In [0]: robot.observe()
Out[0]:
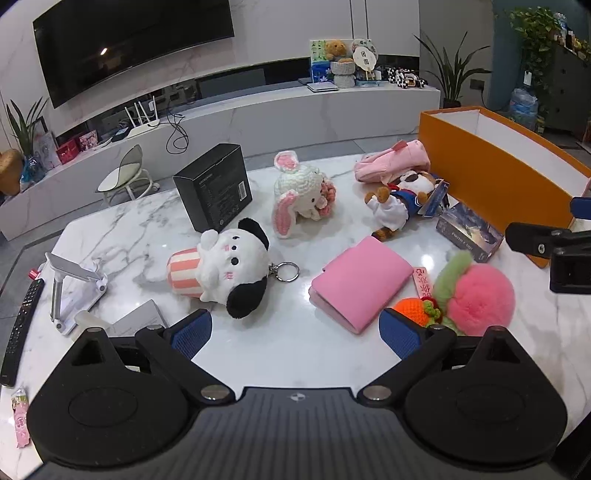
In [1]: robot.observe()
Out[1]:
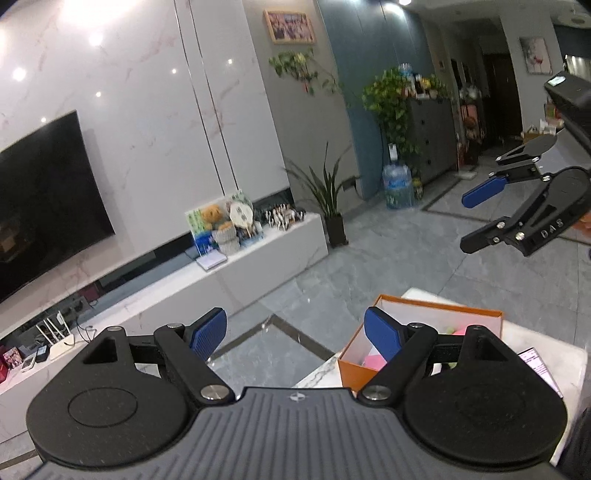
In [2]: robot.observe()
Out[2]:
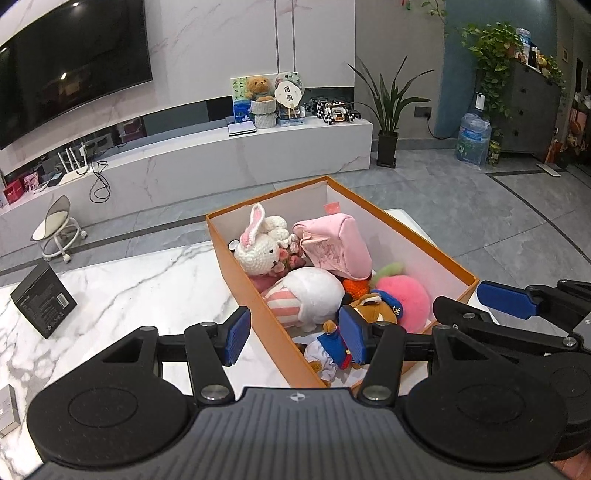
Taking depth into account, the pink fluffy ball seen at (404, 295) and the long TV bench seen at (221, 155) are 130.1 cm apart.
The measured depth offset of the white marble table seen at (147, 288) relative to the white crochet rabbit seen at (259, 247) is 9.8 cm.
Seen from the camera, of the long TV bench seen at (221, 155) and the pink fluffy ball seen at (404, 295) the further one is the long TV bench.
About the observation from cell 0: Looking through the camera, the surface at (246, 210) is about 43.4 cm away.
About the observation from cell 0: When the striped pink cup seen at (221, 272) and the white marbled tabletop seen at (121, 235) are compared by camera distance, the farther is the white marbled tabletop.
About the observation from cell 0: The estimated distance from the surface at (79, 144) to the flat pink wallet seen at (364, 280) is 203.9 cm.
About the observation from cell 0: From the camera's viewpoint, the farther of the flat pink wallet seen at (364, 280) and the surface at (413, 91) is the surface at (413, 91).
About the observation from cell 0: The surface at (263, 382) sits 23.8 cm from the camera.
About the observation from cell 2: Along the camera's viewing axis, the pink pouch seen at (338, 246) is 33.0 cm out.
